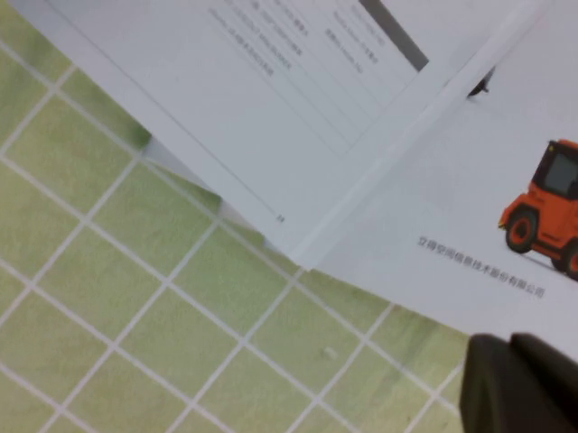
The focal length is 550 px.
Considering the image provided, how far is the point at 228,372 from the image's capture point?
0.903ft

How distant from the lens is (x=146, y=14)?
244mm

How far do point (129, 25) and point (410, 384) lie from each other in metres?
0.220

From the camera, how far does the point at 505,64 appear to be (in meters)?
0.270

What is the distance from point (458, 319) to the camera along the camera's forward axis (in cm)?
27.8

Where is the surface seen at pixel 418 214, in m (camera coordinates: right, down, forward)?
(0.065, -0.007, 0.271)

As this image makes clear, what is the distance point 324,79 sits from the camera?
0.848 feet

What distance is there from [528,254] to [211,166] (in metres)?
0.164

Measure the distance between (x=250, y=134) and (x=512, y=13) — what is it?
140 millimetres

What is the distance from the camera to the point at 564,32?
27.1cm

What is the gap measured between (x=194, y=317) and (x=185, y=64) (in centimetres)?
12.0

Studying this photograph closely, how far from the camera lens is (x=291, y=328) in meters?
0.276

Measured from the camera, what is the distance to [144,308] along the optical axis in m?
0.268

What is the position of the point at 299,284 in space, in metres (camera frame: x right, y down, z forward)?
(0.006, 0.028, 0.273)

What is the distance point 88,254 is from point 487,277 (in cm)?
19.6

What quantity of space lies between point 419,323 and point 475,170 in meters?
0.083

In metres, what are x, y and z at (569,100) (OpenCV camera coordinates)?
(0.140, -0.063, 0.274)

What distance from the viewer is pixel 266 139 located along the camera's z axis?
0.256 metres
